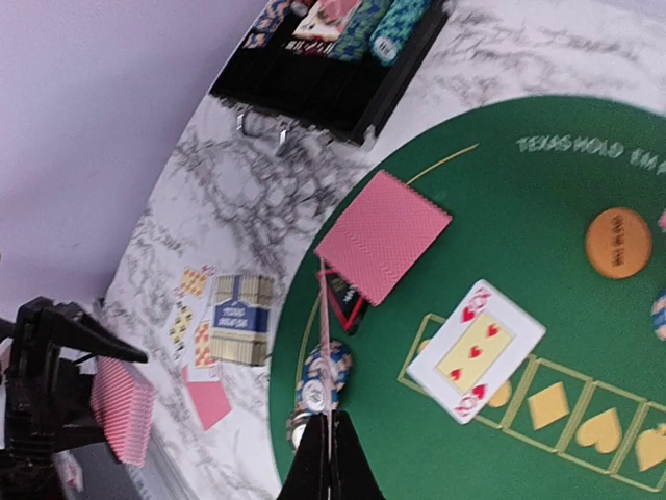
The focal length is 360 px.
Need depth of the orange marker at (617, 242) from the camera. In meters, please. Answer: approximately 0.190m
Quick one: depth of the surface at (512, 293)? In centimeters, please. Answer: approximately 23.0cm
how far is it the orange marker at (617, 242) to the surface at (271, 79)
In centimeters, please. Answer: approximately 42.0cm
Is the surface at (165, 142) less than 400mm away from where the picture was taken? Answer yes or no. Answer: no
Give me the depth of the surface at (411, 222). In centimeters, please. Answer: approximately 28.2cm
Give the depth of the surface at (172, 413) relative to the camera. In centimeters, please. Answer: approximately 40.7cm
